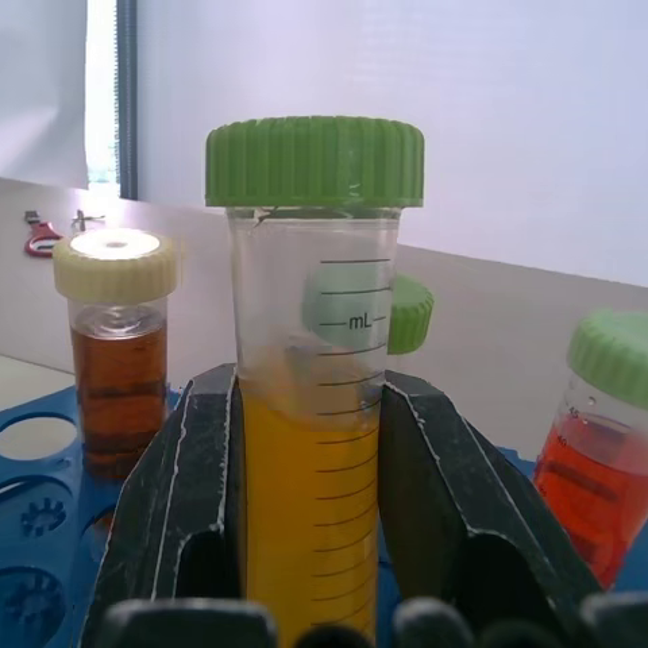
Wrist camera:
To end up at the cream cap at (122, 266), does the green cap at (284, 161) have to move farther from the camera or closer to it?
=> Farther
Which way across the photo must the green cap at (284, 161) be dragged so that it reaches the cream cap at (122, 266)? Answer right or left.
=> Left
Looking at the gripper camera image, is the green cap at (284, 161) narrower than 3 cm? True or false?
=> True
